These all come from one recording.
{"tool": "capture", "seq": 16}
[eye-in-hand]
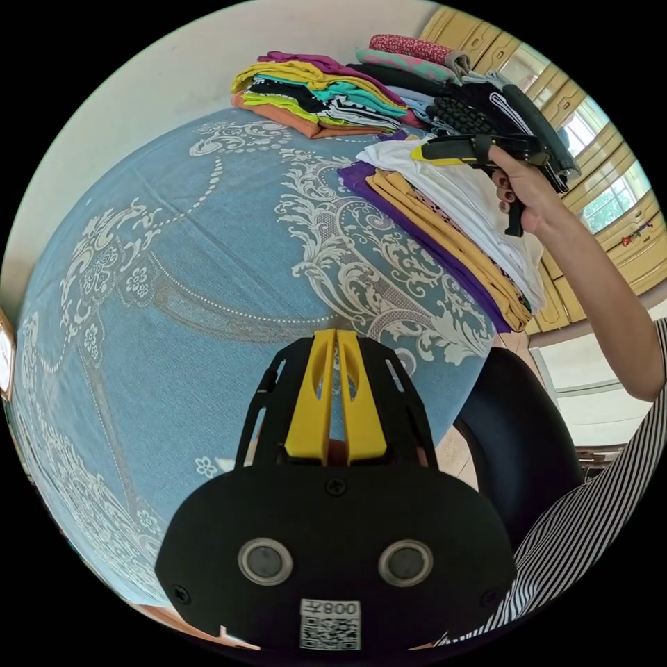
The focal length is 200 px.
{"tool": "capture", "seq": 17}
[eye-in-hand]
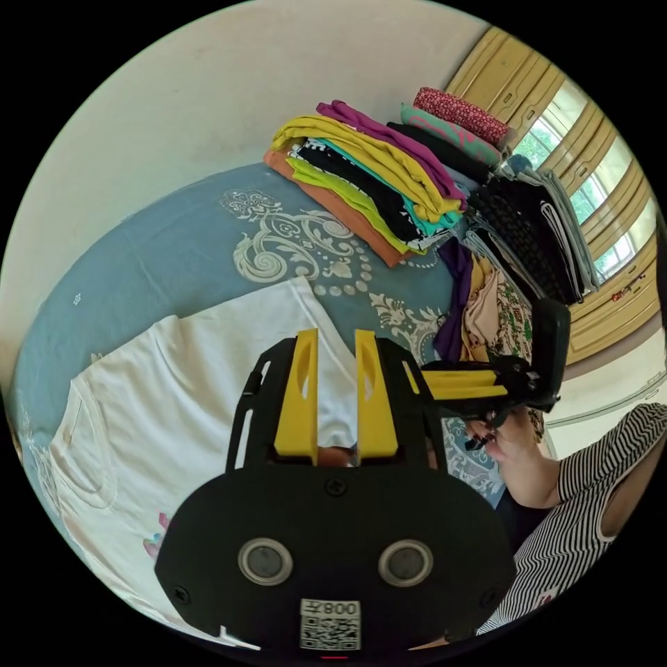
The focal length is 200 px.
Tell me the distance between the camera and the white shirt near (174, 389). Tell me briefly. The depth of the white shirt near (174, 389) is 19.1 cm.
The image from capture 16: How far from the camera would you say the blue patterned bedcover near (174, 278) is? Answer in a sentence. By my estimate, the blue patterned bedcover near (174, 278) is 21.5 cm from the camera.
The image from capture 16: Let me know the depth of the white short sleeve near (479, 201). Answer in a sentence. The white short sleeve near (479, 201) is at a depth of 28.1 cm.
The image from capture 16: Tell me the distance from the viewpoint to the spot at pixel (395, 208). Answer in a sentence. The spot at pixel (395, 208) appears at a camera distance of 29.1 cm.
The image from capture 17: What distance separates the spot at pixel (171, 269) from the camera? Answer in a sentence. From where the picture was taken, the spot at pixel (171, 269) is about 24.3 cm away.
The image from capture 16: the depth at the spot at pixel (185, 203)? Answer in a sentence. By my estimate, the spot at pixel (185, 203) is 24.3 cm from the camera.
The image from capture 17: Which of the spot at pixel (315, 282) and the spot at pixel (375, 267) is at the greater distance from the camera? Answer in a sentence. Of the two, the spot at pixel (315, 282) and the spot at pixel (375, 267), the farther is the spot at pixel (375, 267).
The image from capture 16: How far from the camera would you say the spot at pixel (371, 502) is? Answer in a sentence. The z-distance from the camera to the spot at pixel (371, 502) is 4.3 cm.
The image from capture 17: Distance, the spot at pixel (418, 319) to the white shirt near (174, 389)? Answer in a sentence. Measured point to point, the spot at pixel (418, 319) and the white shirt near (174, 389) are 40.9 cm apart.
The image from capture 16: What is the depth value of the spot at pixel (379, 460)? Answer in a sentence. Along the camera's viewing axis, the spot at pixel (379, 460) is 6.1 cm out.
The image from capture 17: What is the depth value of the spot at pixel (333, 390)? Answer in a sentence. The z-distance from the camera to the spot at pixel (333, 390) is 25.6 cm.
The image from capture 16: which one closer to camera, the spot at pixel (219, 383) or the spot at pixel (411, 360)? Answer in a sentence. Of the two, the spot at pixel (219, 383) and the spot at pixel (411, 360), the one nearest the camera is the spot at pixel (219, 383).
